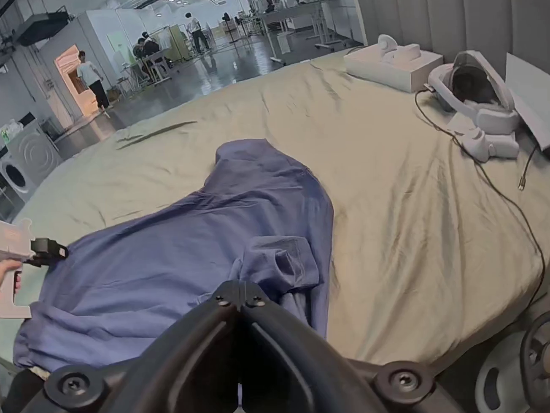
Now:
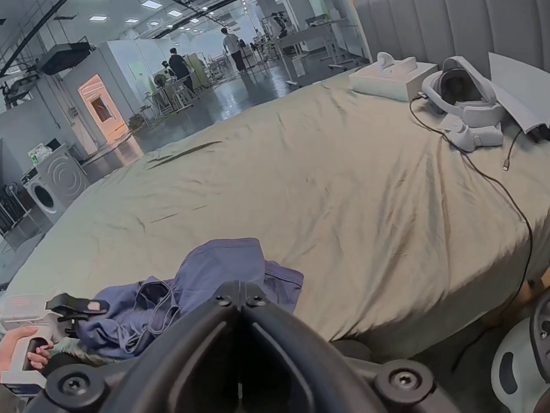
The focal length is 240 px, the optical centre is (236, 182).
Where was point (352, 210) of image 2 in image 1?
[351, 226]
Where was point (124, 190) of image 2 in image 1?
[90, 173]
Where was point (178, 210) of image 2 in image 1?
[142, 206]
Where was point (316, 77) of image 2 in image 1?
[302, 55]
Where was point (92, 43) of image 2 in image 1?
[70, 12]
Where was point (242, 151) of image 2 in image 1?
[219, 135]
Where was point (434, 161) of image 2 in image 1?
[446, 171]
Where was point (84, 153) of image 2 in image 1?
[59, 127]
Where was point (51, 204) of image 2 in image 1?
[22, 183]
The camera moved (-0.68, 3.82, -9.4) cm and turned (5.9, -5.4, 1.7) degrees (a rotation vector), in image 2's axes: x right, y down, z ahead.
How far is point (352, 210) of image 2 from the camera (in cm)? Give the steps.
Same point in image 1: (351, 226)
Lens distortion: too large to triangulate
Depth by eye: about 37.6 cm
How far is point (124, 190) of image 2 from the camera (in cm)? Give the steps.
Same point in image 1: (90, 173)
Lens distortion: too large to triangulate
Depth by eye: about 98.8 cm
